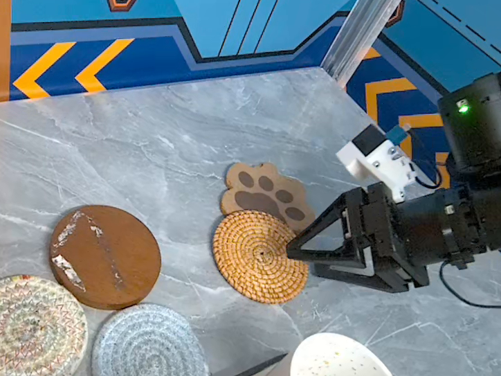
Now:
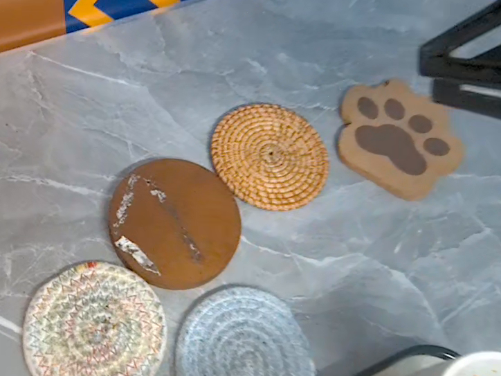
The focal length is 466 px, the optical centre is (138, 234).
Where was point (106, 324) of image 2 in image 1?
[34, 326]
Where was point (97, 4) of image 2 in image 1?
[38, 81]
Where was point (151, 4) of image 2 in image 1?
[83, 88]
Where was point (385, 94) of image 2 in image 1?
[260, 172]
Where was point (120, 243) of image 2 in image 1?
[57, 260]
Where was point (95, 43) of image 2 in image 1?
[34, 110]
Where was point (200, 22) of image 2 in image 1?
[122, 105]
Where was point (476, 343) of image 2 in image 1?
hidden
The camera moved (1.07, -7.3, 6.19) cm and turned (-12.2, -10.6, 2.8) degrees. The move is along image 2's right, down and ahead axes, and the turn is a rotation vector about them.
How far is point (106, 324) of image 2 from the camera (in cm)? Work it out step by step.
In image 1: (34, 326)
Lens distortion: small, but non-square pixels can throw off triangulation
Depth ≈ 35.1 cm
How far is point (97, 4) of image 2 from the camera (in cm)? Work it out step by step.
In image 1: (38, 81)
Lens distortion: small, but non-square pixels can throw off triangulation
Depth ≈ 49.2 cm
